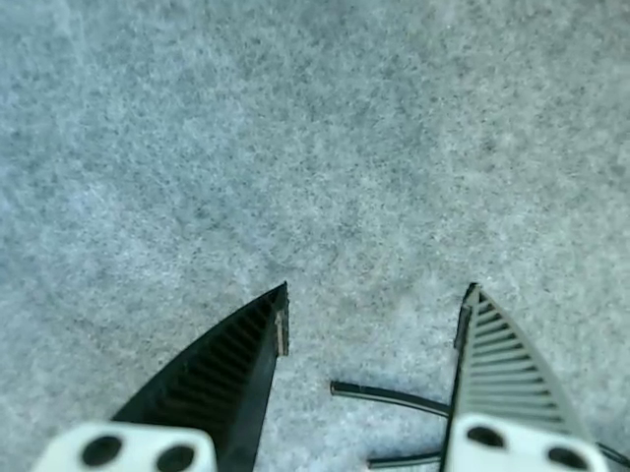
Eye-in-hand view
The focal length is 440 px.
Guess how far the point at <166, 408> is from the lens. 83 mm
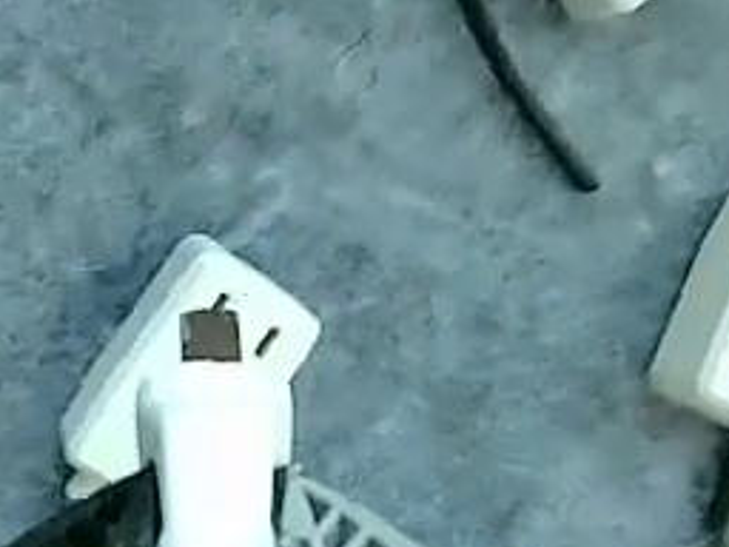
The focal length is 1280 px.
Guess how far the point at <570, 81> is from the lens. 284 mm
